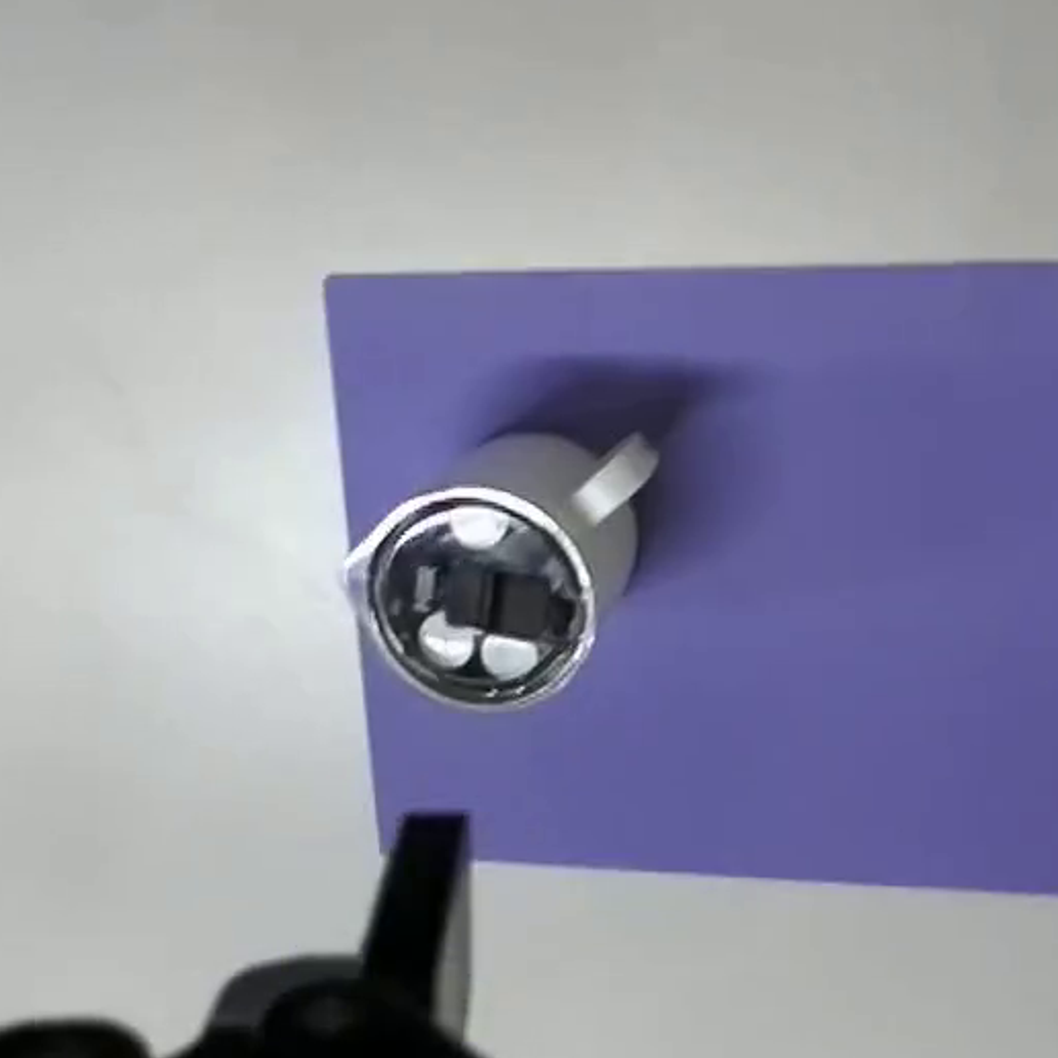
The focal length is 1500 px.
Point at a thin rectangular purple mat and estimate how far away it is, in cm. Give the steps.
Location: (862, 614)
Opposite edges: (752, 268), (760, 875)
Apparent span = √((760 - 752)² + (875 - 268)²) = 607 px
Real span ≈ 25.7 cm
Distance from the camera = focal length × real span / apparent span = 1500 × 25.7 / 607 = 63.5 cm
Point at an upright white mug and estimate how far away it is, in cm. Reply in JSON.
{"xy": [507, 577], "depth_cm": 53.7}
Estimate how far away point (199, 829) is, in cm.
70.7
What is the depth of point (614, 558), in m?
0.56
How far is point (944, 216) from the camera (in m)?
0.55
